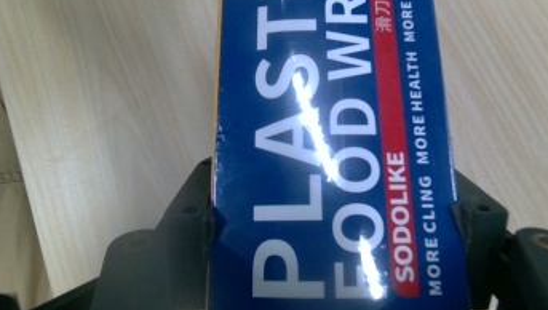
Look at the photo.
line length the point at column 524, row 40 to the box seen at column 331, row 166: 8.7in
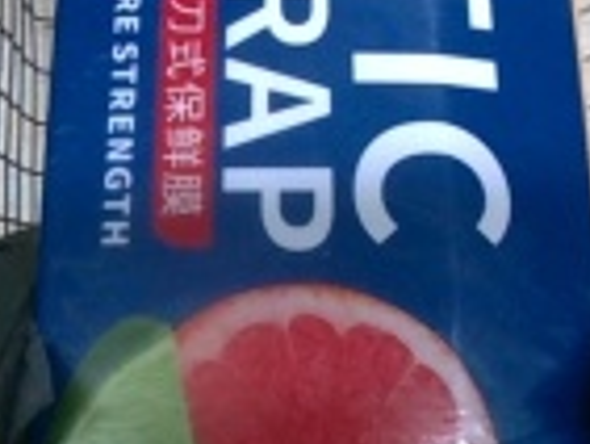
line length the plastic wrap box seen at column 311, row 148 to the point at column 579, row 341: 1.2in
